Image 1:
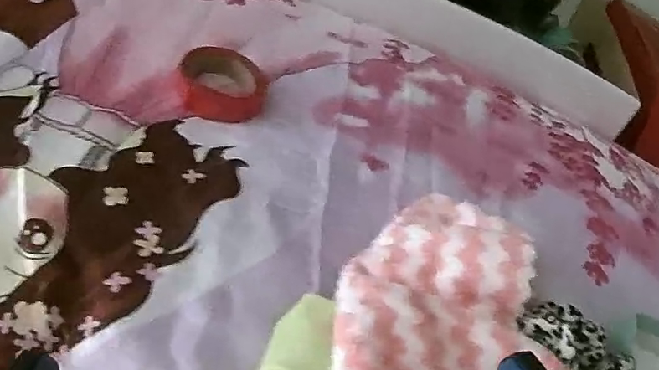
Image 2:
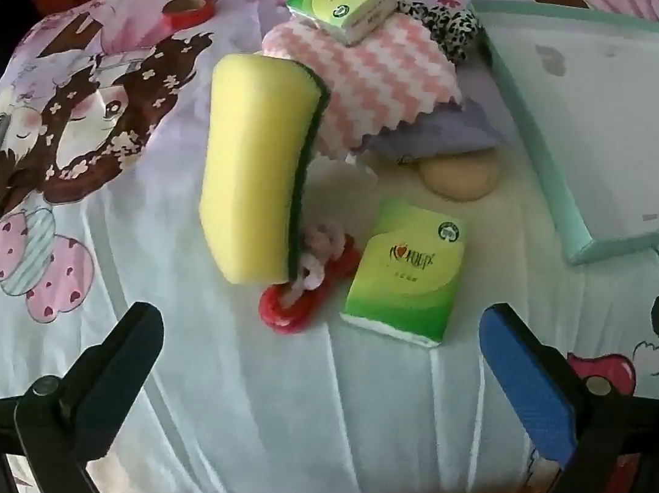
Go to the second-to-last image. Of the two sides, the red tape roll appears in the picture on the left.
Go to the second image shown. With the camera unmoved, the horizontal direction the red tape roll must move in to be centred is right.
